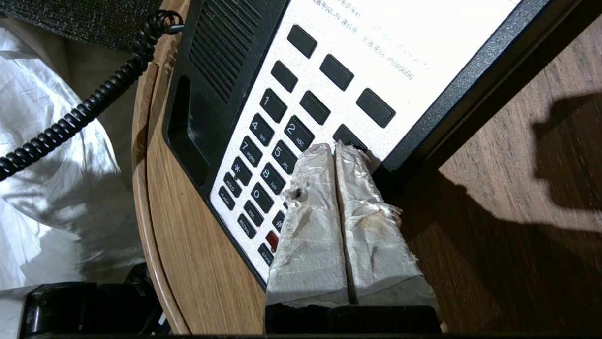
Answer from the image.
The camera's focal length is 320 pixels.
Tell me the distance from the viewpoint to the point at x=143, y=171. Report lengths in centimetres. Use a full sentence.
Seen from the camera, the point at x=143, y=171 lies at a depth of 34.0 centimetres.
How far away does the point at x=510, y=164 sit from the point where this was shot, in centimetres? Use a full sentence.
The z-distance from the camera to the point at x=510, y=164 is 12.8 centimetres.
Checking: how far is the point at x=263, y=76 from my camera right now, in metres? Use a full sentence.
The estimated depth of the point at x=263, y=76 from the camera is 0.154 metres.
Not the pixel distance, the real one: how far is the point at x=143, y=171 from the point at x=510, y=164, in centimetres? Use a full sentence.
The point at x=510, y=164 lies at a distance from the point at x=143, y=171 of about 33.2 centimetres.
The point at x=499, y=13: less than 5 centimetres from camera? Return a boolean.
false
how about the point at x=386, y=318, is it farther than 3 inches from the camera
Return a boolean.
false
